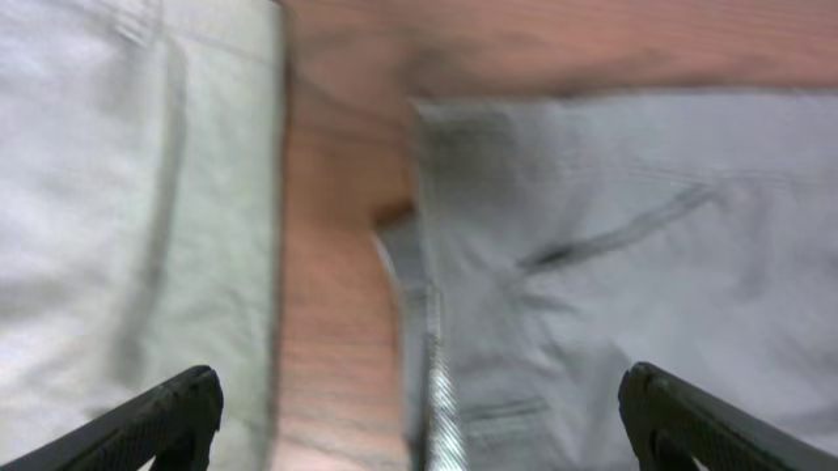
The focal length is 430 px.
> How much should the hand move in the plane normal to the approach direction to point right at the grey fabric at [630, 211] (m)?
You'd move 0.136m to the right and 0.036m down.
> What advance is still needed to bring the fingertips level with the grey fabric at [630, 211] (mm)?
That'd be 187mm.
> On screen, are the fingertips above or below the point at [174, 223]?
The fingertips appear below the point at [174, 223] in the camera image.
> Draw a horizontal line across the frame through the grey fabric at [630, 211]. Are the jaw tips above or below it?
In the frame, the jaw tips are below the grey fabric at [630, 211].
